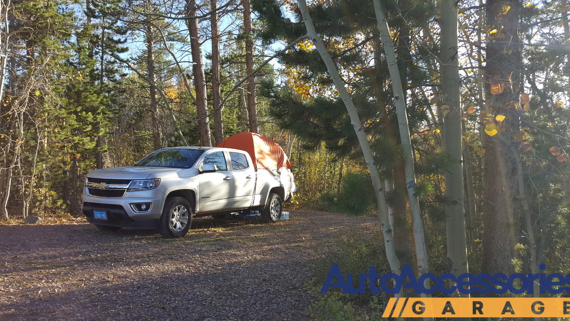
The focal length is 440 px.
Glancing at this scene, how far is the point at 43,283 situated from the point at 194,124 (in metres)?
14.7

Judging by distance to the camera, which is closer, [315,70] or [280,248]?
[315,70]

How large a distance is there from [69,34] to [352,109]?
15.5 meters

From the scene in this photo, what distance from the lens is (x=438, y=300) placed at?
16.5 feet

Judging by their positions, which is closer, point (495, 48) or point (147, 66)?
point (495, 48)

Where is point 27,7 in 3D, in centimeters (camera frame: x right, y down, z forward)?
(-855, -506, 1451)

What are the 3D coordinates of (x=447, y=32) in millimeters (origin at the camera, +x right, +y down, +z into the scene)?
(1760, -1379, 4751)

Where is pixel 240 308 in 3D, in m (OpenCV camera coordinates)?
(-0.52, 1.71, 5.12)

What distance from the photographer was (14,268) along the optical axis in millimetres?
6316

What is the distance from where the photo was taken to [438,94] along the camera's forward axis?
18.2 feet

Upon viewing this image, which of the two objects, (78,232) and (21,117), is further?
(21,117)

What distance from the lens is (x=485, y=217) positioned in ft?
20.0

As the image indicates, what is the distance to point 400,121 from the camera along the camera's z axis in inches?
161

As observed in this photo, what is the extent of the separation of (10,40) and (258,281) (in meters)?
13.1

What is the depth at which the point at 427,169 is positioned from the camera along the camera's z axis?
452 cm

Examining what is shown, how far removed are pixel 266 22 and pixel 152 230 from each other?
6.07 meters

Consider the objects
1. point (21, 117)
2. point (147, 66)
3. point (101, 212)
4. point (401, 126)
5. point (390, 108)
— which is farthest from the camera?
point (147, 66)

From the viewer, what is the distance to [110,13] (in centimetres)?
1420

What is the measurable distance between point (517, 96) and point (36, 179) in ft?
52.3

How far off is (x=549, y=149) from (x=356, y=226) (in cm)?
740

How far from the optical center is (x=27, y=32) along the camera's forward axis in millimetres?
15471

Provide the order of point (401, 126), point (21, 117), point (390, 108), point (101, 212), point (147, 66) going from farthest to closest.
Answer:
1. point (147, 66)
2. point (21, 117)
3. point (101, 212)
4. point (390, 108)
5. point (401, 126)

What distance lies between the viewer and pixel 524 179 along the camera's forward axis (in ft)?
19.0
